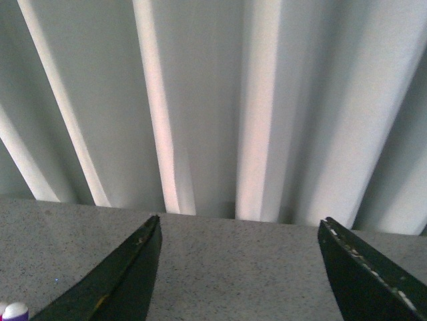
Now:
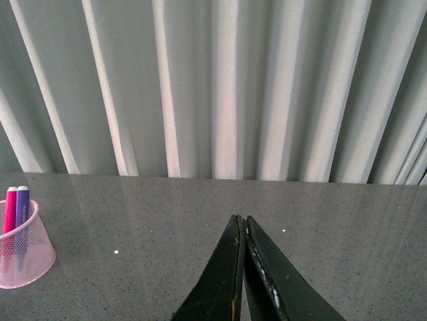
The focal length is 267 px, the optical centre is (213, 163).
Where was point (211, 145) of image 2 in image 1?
[311, 173]
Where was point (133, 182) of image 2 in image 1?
[190, 226]
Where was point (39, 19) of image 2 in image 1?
out of view
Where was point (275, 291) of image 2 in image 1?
on the gripper
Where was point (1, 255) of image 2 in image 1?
out of view
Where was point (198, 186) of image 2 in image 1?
[290, 238]
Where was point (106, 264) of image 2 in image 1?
out of view
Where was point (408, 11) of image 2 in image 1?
out of view
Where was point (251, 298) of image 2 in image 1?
on the gripper
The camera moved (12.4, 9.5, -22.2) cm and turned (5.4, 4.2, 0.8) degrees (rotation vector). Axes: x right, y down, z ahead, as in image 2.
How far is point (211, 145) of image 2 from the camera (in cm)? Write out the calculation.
Same point in image 1: (311, 173)
Lens distortion: small
With the camera's turn undone = (311, 173) rotated by (-5.4, -4.2, -0.8) degrees = (290, 197)
Parallax in x = 290 - 211 = 79 px
Pixels from centre = 290 - 213 = 77 px
Depth = (focal length * move right - pixels from centre * move ahead) / parallax = (267 * 12.4 - 77 * (-22.2)) / 79 = (3310.8 - (-1709.4)) / 79 = 5020.2 / 79 = 63.5 cm
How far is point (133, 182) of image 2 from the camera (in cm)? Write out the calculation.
Same point in image 1: (190, 226)
Lens distortion: small
With the camera's turn undone = (190, 226) rotated by (-5.4, -4.2, -0.8) degrees = (170, 254)
Parallax in y = 254 - 182 = 72 px
Pixels from centre = 254 - 163 = 91 px
Depth = (focal length * move down - pixels from centre * move ahead) / parallax = (267 * 9.5 - 91 * (-22.2)) / 72 = (2536.5 - (-2020.2)) / 72 = 4556.7 / 72 = 63.3 cm
